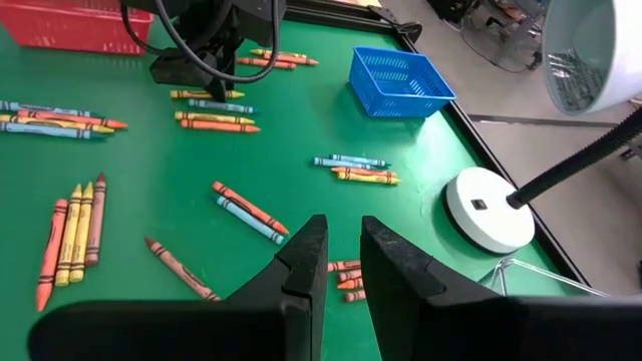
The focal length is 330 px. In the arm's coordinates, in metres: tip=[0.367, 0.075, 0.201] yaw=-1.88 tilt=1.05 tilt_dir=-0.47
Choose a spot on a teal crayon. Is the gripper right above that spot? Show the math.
Teal crayon: at (27, 129)
Where the gripper would land: (260, 350)
Gap right in the picture: about -0.246 m
Gap up in the picture: about 0.171 m
Picture right, in the arm's axes = (cos(yaw), sin(yaw)) = (cos(-1.88), sin(-1.88)) = (-0.304, -0.953)
Picture up, in the arm's axes = (-sin(yaw), cos(yaw)) = (0.953, -0.304)
Move = gap right * picture right + gap up * picture up = -0.246 * (-0.304, -0.953) + 0.171 * (0.953, -0.304) = (0.238, 0.182) m
Target = tip + move = (0.367, 0.075) + (0.238, 0.182) = (0.605, 0.257) m
Length of the move = sqrt(0.238^2 + 0.182^2) = 0.300 m
Lined up (within 0.02 m)? 0.300 >= 0.02, so no
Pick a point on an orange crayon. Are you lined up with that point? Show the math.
Orange crayon: at (45, 282)
Where the gripper would land: (260, 350)
Gap right in the picture: about -0.168 m
Gap up in the picture: about 0.034 m
Picture right, in the arm's axes = (cos(yaw), sin(yaw)) = (cos(-1.88), sin(-1.88)) = (-0.304, -0.953)
Picture up, in the arm's axes = (-sin(yaw), cos(yaw)) = (0.953, -0.304)
Move = gap right * picture right + gap up * picture up = -0.168 * (-0.304, -0.953) + 0.034 * (0.953, -0.304) = (0.083, 0.150) m
Target = tip + move = (0.367, 0.075) + (0.083, 0.150) = (0.450, 0.225) m
Length of the move = sqrt(0.083^2 + 0.150^2) = 0.171 m
Lined up (within 0.02 m)? 0.171 >= 0.02, so no
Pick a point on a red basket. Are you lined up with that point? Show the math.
Red basket: at (78, 25)
Where the gripper would land: (260, 350)
Gap right in the picture: about -0.247 m
Gap up in the picture: about 0.303 m
Picture right, in the arm's axes = (cos(yaw), sin(yaw)) = (cos(-1.88), sin(-1.88)) = (-0.304, -0.953)
Picture up, in the arm's axes = (-sin(yaw), cos(yaw)) = (0.953, -0.304)
Move = gap right * picture right + gap up * picture up = -0.247 * (-0.304, -0.953) + 0.303 * (0.953, -0.304) = (0.364, 0.143) m
Target = tip + move = (0.367, 0.075) + (0.364, 0.143) = (0.731, 0.218) m
Length of the move = sqrt(0.364^2 + 0.143^2) = 0.391 m
Lined up (within 0.02 m)? 0.391 >= 0.02, so no
